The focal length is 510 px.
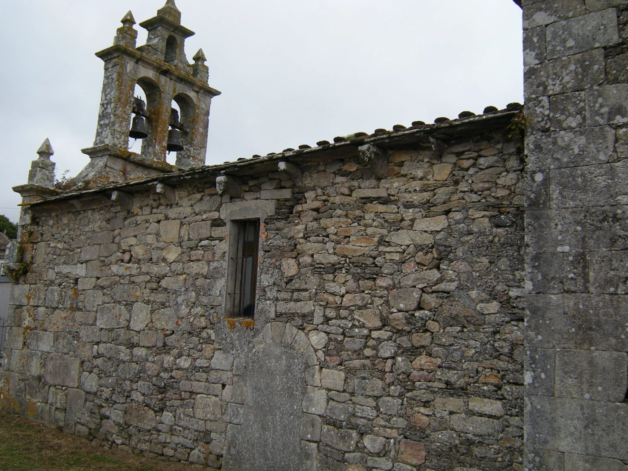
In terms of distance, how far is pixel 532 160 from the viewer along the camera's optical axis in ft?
11.0

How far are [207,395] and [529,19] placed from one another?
4850 millimetres

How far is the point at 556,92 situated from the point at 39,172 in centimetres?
837

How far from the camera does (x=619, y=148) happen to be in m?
3.12

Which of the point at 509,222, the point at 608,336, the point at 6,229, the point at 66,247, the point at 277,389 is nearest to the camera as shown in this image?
the point at 608,336

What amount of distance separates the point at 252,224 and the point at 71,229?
149 inches

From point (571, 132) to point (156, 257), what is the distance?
5.17 meters

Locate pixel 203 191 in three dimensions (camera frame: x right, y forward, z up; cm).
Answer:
(-141, 639, 56)

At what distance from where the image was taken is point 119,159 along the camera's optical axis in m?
8.54

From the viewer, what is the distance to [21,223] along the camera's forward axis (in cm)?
887

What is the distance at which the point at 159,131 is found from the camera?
899cm

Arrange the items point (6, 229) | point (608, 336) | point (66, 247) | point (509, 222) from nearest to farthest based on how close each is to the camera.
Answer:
1. point (608, 336)
2. point (509, 222)
3. point (66, 247)
4. point (6, 229)

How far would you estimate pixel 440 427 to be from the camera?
424cm

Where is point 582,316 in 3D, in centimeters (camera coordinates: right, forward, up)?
(160, 306, -48)

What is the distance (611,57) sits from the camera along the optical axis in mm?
3250

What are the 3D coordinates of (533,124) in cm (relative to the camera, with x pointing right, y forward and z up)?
(145, 340, 73)

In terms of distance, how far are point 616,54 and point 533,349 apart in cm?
192

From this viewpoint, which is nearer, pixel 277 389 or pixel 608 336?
pixel 608 336

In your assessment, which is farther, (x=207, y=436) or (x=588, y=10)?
(x=207, y=436)

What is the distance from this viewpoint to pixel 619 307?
2975 millimetres

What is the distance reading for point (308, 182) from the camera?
547 cm

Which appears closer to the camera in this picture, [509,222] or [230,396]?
[509,222]

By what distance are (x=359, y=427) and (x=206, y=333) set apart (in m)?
2.24
